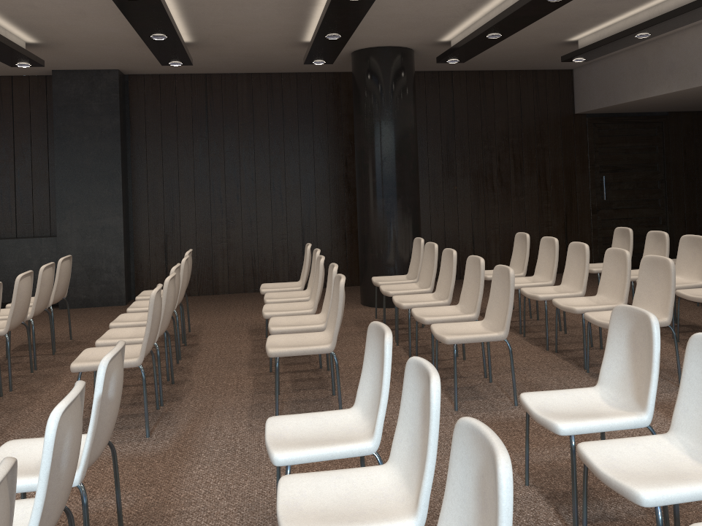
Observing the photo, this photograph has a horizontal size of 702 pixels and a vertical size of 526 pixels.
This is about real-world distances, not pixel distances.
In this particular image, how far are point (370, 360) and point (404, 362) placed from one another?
255 cm

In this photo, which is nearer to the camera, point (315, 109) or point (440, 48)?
point (440, 48)

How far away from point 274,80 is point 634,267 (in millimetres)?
6373

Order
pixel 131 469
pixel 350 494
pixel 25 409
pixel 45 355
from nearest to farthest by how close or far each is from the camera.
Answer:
1. pixel 350 494
2. pixel 131 469
3. pixel 25 409
4. pixel 45 355

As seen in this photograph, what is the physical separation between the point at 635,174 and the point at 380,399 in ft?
28.6

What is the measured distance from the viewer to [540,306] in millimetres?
7630

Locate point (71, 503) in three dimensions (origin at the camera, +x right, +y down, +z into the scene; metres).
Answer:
(-1.38, 1.17, 3.37)

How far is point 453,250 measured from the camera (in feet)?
18.7

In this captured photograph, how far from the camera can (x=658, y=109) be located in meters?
9.47

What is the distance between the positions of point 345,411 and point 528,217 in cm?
738

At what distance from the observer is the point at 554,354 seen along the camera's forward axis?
562 cm

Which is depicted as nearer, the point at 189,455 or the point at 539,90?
the point at 189,455

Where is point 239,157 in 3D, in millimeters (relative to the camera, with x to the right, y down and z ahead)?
(-1589, -1498, 9037)

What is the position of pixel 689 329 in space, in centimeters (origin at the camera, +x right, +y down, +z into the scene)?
(325, 62, 630)

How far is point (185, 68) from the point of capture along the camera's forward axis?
332 inches

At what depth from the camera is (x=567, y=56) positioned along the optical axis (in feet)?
24.6

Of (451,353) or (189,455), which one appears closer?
(189,455)

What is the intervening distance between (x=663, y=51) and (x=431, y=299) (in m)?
4.52

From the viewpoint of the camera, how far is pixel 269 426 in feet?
9.74

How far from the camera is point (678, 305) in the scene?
581 cm

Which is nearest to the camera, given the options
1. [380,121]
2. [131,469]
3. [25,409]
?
[131,469]

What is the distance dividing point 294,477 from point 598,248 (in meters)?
8.68

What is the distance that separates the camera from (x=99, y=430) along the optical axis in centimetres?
261
